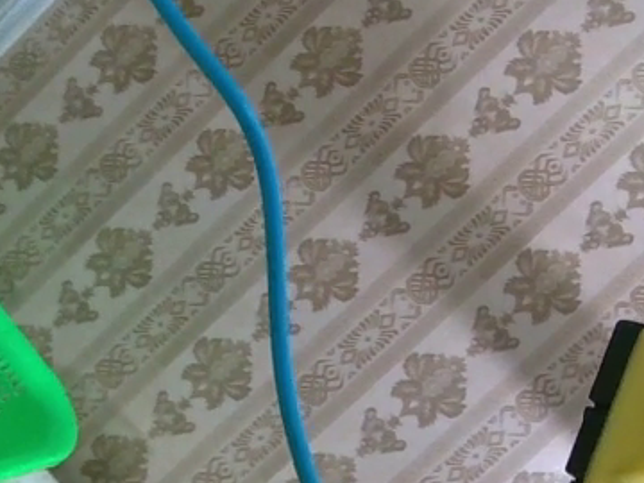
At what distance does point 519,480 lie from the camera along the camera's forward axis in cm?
59.7

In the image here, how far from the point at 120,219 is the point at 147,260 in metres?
0.048

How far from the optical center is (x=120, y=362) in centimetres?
65.4

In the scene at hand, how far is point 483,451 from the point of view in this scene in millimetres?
603

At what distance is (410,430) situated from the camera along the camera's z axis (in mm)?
613

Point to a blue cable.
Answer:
(274, 269)

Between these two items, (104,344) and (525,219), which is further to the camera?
(104,344)

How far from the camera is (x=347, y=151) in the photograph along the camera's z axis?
642 millimetres

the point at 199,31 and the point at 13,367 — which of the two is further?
the point at 199,31

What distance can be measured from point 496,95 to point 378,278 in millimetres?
194

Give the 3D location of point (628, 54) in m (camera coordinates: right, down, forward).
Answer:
(0.269, -0.163, 0.616)

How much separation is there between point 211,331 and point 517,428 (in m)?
0.289

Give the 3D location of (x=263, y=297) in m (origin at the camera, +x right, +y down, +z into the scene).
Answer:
(-0.053, 0.052, 0.641)

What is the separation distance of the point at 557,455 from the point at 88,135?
0.523 metres

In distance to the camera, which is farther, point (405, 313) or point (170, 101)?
point (170, 101)

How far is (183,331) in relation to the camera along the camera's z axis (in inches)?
25.52

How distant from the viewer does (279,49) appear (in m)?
0.658

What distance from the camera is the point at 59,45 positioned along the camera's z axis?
2.258 feet
